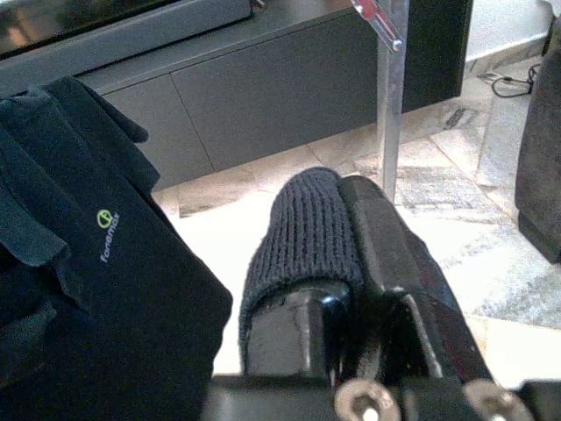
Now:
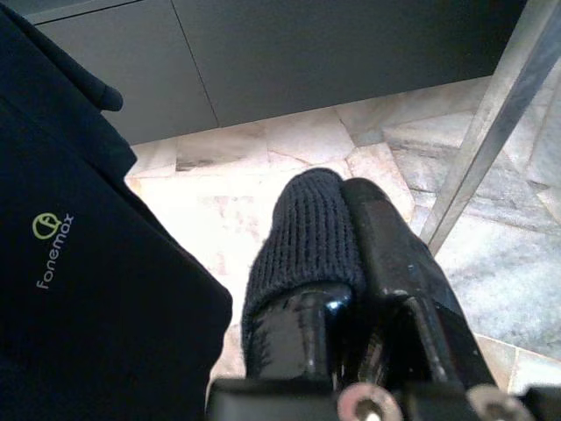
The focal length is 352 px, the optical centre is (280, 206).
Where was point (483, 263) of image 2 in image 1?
[451, 255]
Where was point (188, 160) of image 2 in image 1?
[190, 208]
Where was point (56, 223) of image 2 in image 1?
[110, 218]
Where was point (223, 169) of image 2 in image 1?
[221, 211]
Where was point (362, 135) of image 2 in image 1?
[337, 168]
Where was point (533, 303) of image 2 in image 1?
[497, 281]
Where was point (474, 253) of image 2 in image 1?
[443, 249]
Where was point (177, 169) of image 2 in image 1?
[180, 216]
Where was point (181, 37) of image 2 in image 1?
[180, 102]
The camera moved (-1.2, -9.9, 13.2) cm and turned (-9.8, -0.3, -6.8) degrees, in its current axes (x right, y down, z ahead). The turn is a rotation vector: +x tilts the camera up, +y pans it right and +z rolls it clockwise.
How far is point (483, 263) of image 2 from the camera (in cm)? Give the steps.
Same point in image 1: (451, 255)
Lens distortion: small
Without the rotation = (451, 255) rotated by (9.8, 0.3, 6.8) degrees = (448, 214)
Disparity in y = 214 − 263 = -49 px
Pixels from centre = 214 − 206 = 8 px
Depth = (focal length × move down − pixels from centre × move ahead) ÷ disparity = (352 × (-9.9) − 8 × 13.2) ÷ (-49) = (-3484.8 − 105.6) ÷ (-49) = -3590.4 ÷ (-49) = 73.3 cm
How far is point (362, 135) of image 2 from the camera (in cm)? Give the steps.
Same point in image 1: (337, 168)
Lens distortion: small
Without the rotation = (337, 168) rotated by (9.8, 0.3, 6.8) degrees = (349, 113)
Disparity in y = 113 − 135 = -22 px
Pixels from centre = 113 − 206 = -93 px
Depth = (focal length × move down − pixels from centre × move ahead) ÷ disparity = (352 × (-9.9) − (-93) × 13.2) ÷ (-22) = (-3484.8 − (-1227.6)) ÷ (-22) = -2257.2 ÷ (-22) = 102.6 cm
